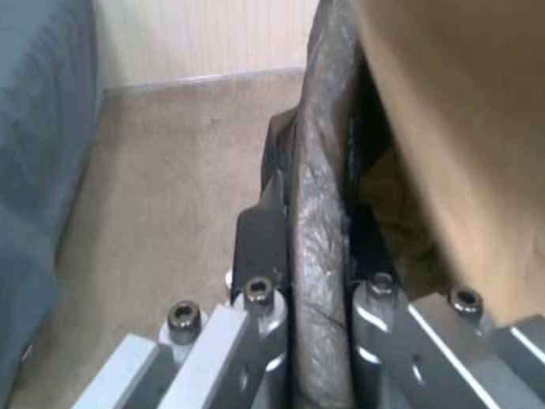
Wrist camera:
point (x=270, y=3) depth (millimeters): 1025
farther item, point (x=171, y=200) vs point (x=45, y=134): point (x=171, y=200)
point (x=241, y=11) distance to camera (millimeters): 1024
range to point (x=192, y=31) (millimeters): 1029
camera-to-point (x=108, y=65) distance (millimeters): 1033
